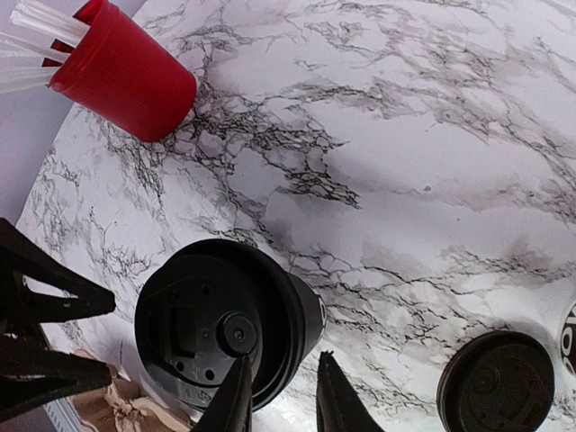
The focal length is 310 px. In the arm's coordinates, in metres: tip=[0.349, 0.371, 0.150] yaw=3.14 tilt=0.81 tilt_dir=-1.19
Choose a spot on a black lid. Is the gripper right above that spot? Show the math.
Black lid: at (497, 382)
Spot straight below the gripper: (311, 354)
Gap right in the picture ≈ 0.104 m
Gap up in the picture ≈ -0.042 m
Picture right, in the arm's axes = (cos(yaw), sin(yaw)) = (cos(3.14), sin(3.14)) = (-1.000, 0.002)
Picture up, in the arm's axes = (-sin(yaw), cos(yaw)) = (-0.002, -1.000)
Move = gap right * picture right + gap up * picture up = 0.104 * (-1.000, 0.002) + (-0.042) * (-0.002, -1.000) = (-0.104, 0.042) m
Goal = tip + move = (0.349, 0.371) + (-0.104, 0.042) = (0.245, 0.413) m
Length of the move = sqrt((-0.104)^2 + 0.042^2) = 0.112 m
Lined up (within 0.02 m)? 0.112 >= 0.02, so no
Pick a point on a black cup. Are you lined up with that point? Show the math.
Black cup: at (220, 303)
Spot straight below the gripper: (311, 354)
Gap right in the picture ≈ -0.033 m
Gap up in the picture ≈ 0.023 m
Picture right, in the arm's axes = (cos(yaw), sin(yaw)) = (cos(3.14), sin(3.14)) = (-1.000, 0.002)
Picture up, in the arm's axes = (-sin(yaw), cos(yaw)) = (-0.002, -1.000)
Move = gap right * picture right + gap up * picture up = -0.033 * (-1.000, 0.002) + 0.023 * (-0.002, -1.000) = (0.033, -0.023) m
Goal = tip + move = (0.349, 0.371) + (0.033, -0.023) = (0.382, 0.348) m
Length of the move = sqrt(0.033^2 + (-0.023)^2) = 0.040 m
Lined up (within 0.02 m)? 0.040 >= 0.02, so no
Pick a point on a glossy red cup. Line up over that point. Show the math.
Glossy red cup: at (119, 74)
Spot straight below the gripper: (311, 354)
Gap right in the picture ≈ -0.174 m
Gap up in the picture ≈ 0.221 m
Picture right, in the arm's axes = (cos(yaw), sin(yaw)) = (cos(3.14), sin(3.14)) = (-1.000, 0.002)
Picture up, in the arm's axes = (-sin(yaw), cos(yaw)) = (-0.002, -1.000)
Move = gap right * picture right + gap up * picture up = -0.174 * (-1.000, 0.002) + 0.221 * (-0.002, -1.000) = (0.174, -0.221) m
Goal = tip + move = (0.349, 0.371) + (0.174, -0.221) = (0.523, 0.150) m
Length of the move = sqrt(0.174^2 + (-0.221)^2) = 0.281 m
Lined up before moving (within 0.02 m)? 0.281 >= 0.02, so no
